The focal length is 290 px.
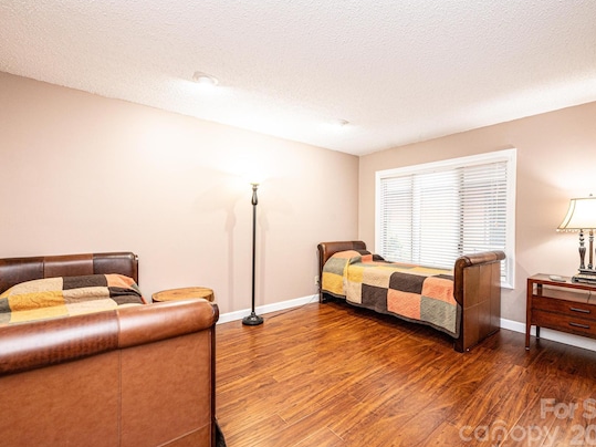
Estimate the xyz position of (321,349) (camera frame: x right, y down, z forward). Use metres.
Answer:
(0.22, 1.19, 2.67)

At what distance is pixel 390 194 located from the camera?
14.9ft

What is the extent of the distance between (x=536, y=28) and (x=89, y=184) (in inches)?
140

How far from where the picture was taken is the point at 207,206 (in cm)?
331

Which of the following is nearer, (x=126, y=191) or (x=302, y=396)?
(x=302, y=396)

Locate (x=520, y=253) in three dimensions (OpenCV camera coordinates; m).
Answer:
(2.46, 0.34, 3.13)

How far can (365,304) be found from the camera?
3585 mm

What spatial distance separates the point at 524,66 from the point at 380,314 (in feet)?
9.51

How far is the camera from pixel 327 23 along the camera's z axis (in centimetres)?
171

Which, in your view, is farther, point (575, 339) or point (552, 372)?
point (575, 339)

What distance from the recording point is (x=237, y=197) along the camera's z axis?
139 inches

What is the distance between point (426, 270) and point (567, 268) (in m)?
1.31

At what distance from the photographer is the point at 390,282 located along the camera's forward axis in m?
3.32

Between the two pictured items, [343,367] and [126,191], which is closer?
[343,367]

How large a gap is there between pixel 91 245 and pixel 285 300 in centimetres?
234

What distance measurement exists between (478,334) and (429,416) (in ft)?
4.78

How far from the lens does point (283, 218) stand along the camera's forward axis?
3.94 meters

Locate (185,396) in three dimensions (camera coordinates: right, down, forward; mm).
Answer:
(-451, 692, 1133)

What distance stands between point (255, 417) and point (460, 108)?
129 inches

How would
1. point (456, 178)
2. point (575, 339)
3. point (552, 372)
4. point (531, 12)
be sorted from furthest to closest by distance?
point (456, 178) > point (575, 339) > point (552, 372) > point (531, 12)

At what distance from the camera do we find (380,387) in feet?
6.71

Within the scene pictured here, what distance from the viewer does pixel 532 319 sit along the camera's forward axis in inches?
104

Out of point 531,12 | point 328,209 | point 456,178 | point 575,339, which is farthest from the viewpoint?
point 328,209
